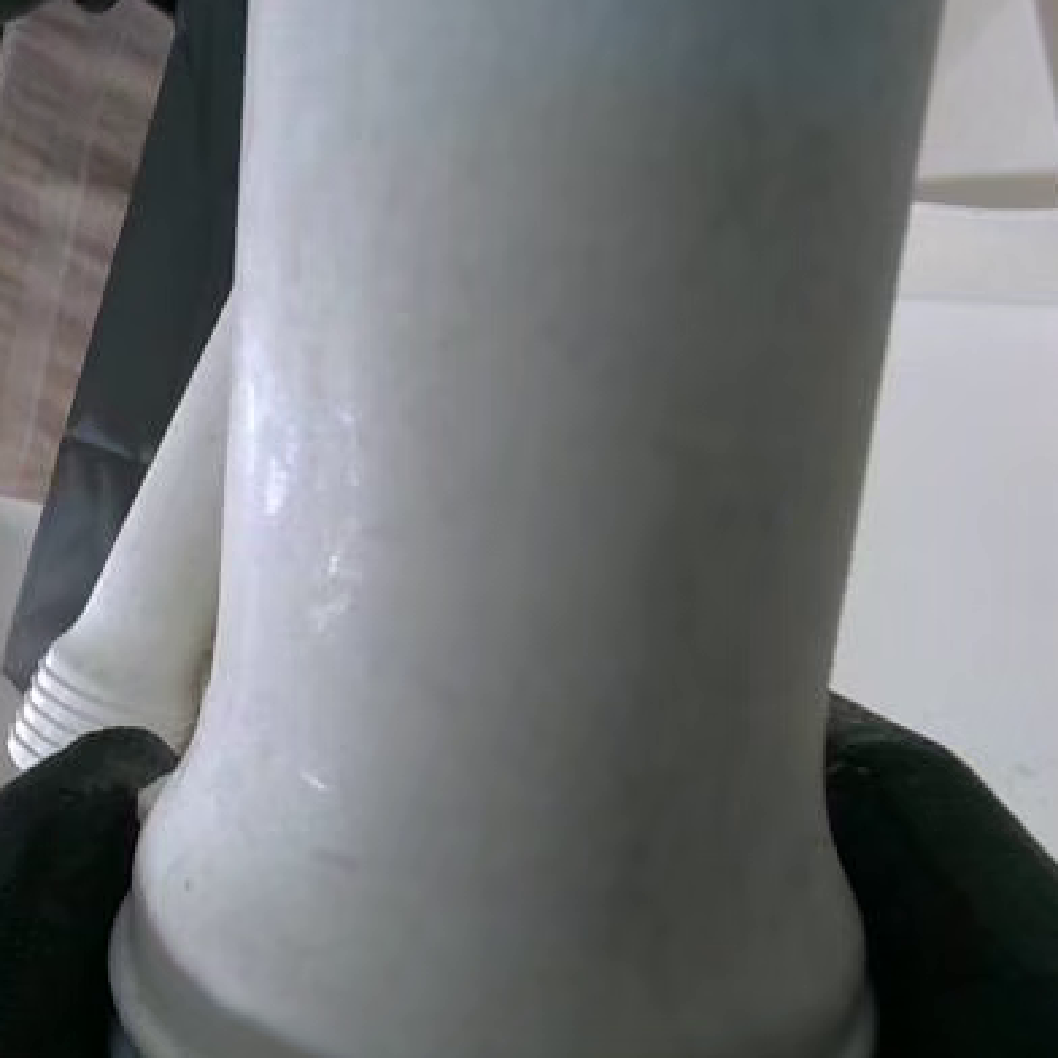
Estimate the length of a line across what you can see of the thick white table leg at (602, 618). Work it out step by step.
Real size ≈ 3.5 cm
Opposite edges: (222, 592), (831, 634)
Size in the image = √((831 - 222)² + (634 - 592)²) = 610 px
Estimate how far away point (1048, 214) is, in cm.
15.3
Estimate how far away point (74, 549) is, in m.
0.617
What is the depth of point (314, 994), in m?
0.058
